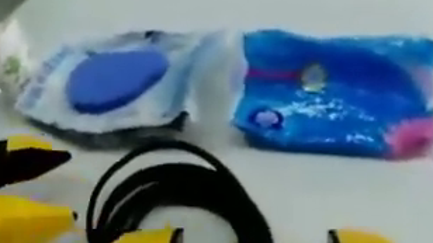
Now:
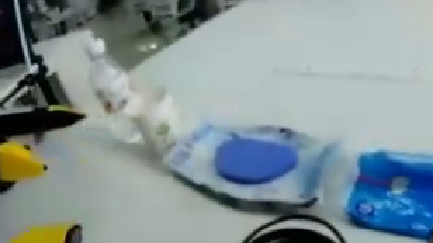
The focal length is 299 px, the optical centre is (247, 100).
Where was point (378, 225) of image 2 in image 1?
[291, 142]
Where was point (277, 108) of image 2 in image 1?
[147, 13]
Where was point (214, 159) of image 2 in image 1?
[66, 88]
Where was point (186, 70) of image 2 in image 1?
[56, 1]
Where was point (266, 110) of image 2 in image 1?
[133, 18]
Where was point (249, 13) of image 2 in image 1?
out of view
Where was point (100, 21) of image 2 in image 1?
out of view
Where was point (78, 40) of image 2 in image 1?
out of view
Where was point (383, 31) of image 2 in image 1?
out of view
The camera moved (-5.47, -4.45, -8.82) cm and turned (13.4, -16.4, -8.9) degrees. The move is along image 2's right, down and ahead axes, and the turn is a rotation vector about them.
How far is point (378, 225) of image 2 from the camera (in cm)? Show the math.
Match in image 1: (291, 142)
Lens distortion: too large to triangulate
Depth by eye ≈ 23.8 cm
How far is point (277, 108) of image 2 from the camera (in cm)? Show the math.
Match in image 1: (147, 13)
Lens distortion: too large to triangulate
Depth by eye ≈ 46.1 cm
